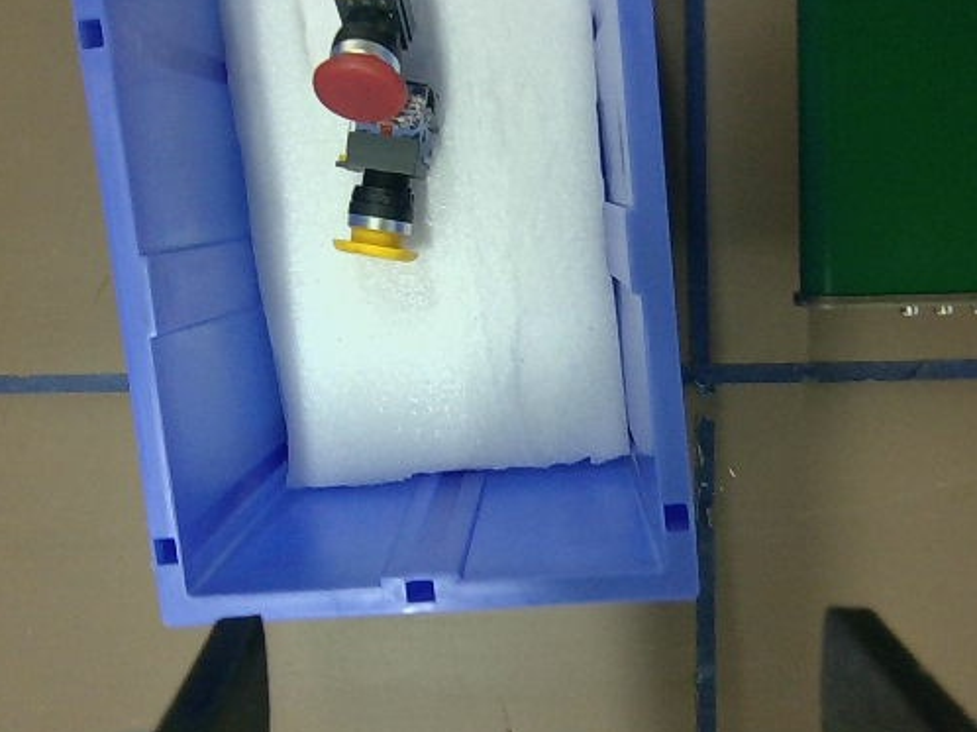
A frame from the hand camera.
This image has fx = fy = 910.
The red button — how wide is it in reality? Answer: 3.7cm
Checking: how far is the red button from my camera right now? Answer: 37.2cm
